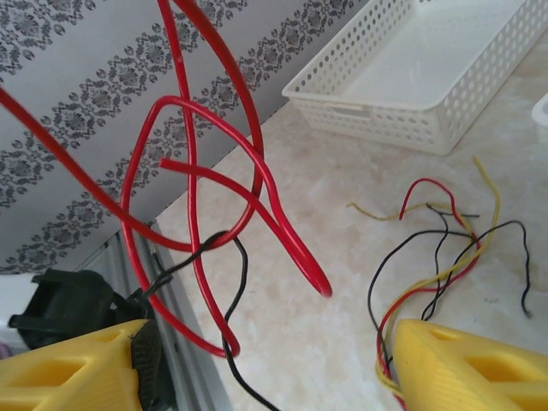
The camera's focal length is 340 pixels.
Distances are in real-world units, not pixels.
Question: The point at (x=13, y=287) from the point at (x=261, y=104), distance? Roughly is fine. Use a full sentence.
Answer: The Euclidean distance from the point at (x=13, y=287) to the point at (x=261, y=104) measures 0.53 m.

Question: Find the distance between the point at (x=56, y=291) and the camera. Roughly is fine. Use a full sentence.
Answer: The point at (x=56, y=291) appears at a camera distance of 0.35 m.

Question: Work out how far the point at (x=9, y=159) is from the camera's viewpoint. Roughly is fine. Use a full sentence.
Answer: The distance from the camera to the point at (x=9, y=159) is 0.54 m.

Question: How far is the point at (x=247, y=83) away from the point at (x=9, y=159)? Roughly is fine. Use a full sentence.
Answer: In the real scene, the point at (x=247, y=83) and the point at (x=9, y=159) are separated by 0.43 m, point to point.

Question: Depth reading at the point at (x=247, y=83)? Roughly is fine. Use a full sentence.
Answer: The distance from the camera to the point at (x=247, y=83) is 0.67 m.

Question: How far into the scene is the point at (x=512, y=342), counting from the camera? Roughly is fine. Use a full sentence.
Answer: In this image, the depth of the point at (x=512, y=342) is roughly 0.25 m.

